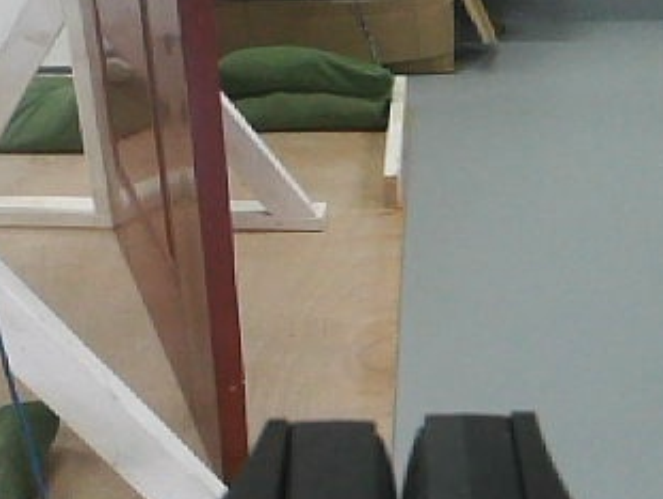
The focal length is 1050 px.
distance from camera to the brown door at [156, 79] (meters)?
1.33 meters
Which has the larger distance to the camera, point [423, 365] or point [467, 13]?
point [467, 13]
Point [26, 242] to the brown door at [156, 79], how far (meters)?
0.92 meters
Point [406, 47] vs point [271, 224]: how much deeper into the scene is the first (meters)?
0.84 meters
Judge whether point [99, 7] lies more than 0.76 meters away from the camera. Reply YES or NO.
YES
Along the viewing direction, how far away is point [26, 242] (meters)?
2.14 meters
From point [406, 47], how far is point [271, 224] (meters)?
1.04 meters
Tell me how far into the scene point [35, 118] sits, measured from the camera. [meters]
2.59 meters
